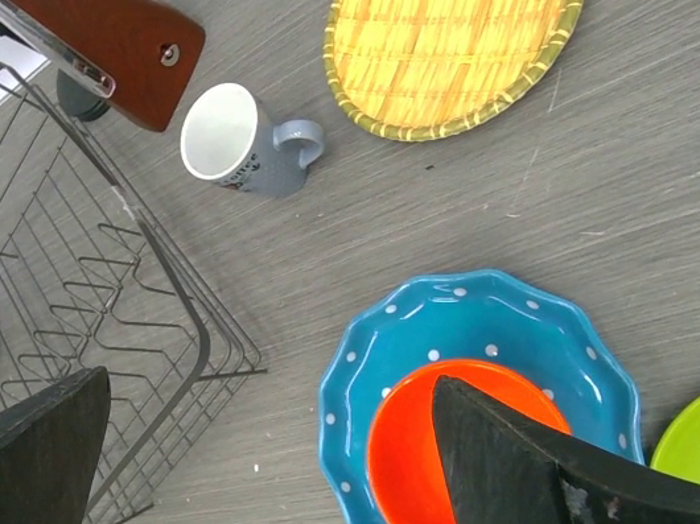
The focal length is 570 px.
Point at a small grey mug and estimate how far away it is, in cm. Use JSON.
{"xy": [248, 155], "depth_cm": 38.1}
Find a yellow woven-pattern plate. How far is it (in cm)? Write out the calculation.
Pixel: (432, 60)
Edge pixels: (326, 70), (546, 70)
Apparent size = 546 - 326 = 220 px
Actual size ~ 15.5 cm
Distance = focal length * actual size / apparent size = 570 * 15.5 / 220 = 40.2 cm
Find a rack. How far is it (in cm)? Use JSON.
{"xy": [38, 247], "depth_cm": 66.5}
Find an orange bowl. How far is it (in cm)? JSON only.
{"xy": [404, 462], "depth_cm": 32.9}
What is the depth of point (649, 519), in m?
0.06
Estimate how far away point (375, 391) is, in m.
0.40
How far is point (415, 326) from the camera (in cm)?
38.3
